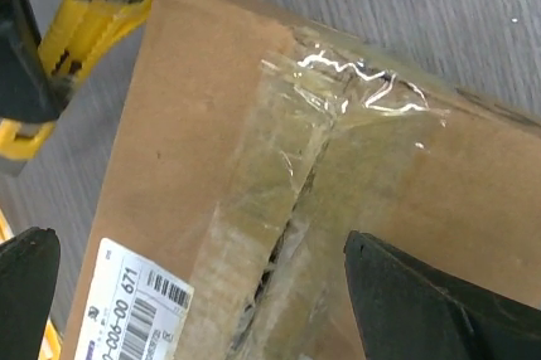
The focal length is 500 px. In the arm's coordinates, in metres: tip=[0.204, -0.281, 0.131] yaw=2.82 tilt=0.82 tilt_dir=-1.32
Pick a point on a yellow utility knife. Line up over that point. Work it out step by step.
Yellow utility knife: at (106, 1)
Where the gripper would land: (237, 221)
Offset right in the image: about -0.048 m
Offset up in the image: about 0.074 m
Image right, in the arm's axes = (cos(yaw), sin(yaw)) = (cos(2.82), sin(2.82)) = (-0.949, 0.316)
Image up, in the arm's axes = (-sin(yaw), cos(yaw)) = (-0.316, -0.949)
Move = offset right * image right + offset up * image up = -0.048 * (-0.949, 0.316) + 0.074 * (-0.316, -0.949) = (0.022, -0.085) m
Goal = tip + move = (0.204, -0.281) + (0.022, -0.085) = (0.226, -0.366) m
Distance to move = sqrt(0.022^2 + (-0.085)^2) = 0.088 m
Lined up already (within 0.02 m)? 0.088 >= 0.02, so no
